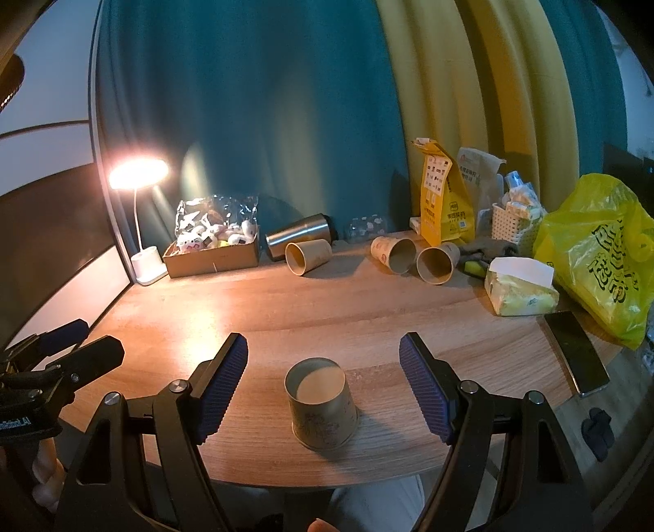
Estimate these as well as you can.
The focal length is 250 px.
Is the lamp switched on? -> Yes, it is lit.
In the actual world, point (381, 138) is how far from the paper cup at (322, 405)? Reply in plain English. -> That's roughly 0.62m.
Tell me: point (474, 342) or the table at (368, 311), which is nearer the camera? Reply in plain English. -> That's point (474, 342).
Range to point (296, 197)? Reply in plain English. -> I'd say 0.66m.
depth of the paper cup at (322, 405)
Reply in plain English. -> About 0.18m.
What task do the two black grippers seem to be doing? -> Reaching to grasp the upright cup
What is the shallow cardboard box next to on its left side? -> A small white lamp
